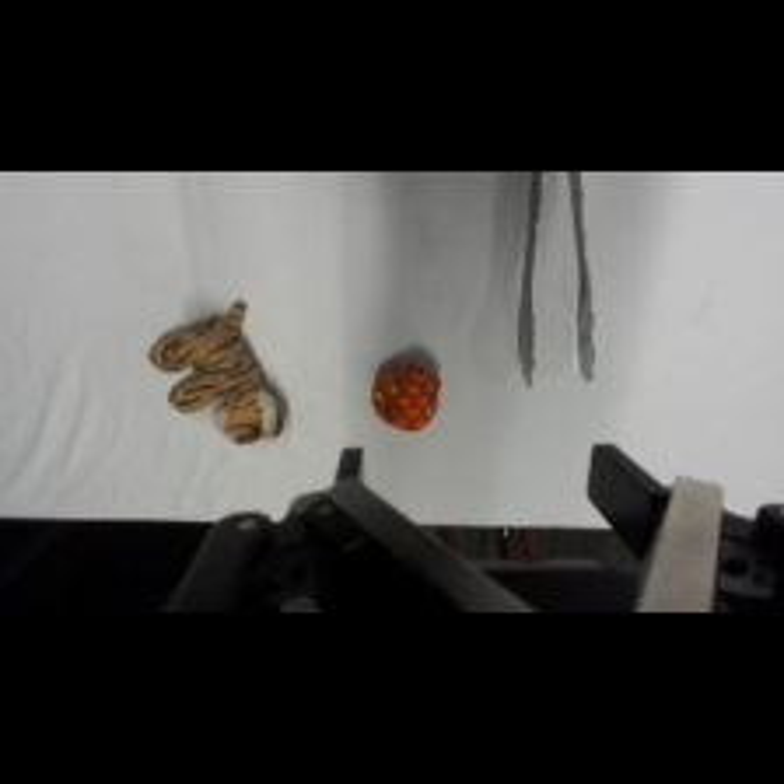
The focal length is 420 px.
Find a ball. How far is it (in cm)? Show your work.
Location: (404, 393)
Endpoints: (372, 397), (435, 397)
Apparent size = 435 - 372 = 63 px
Real size ≈ 6.0 cm
Depth = focal length × real size / apparent size = 420 × 6.0 / 63 = 40.0 cm
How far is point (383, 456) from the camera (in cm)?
47.0
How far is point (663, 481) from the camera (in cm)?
47.2
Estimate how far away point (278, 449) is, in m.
0.470
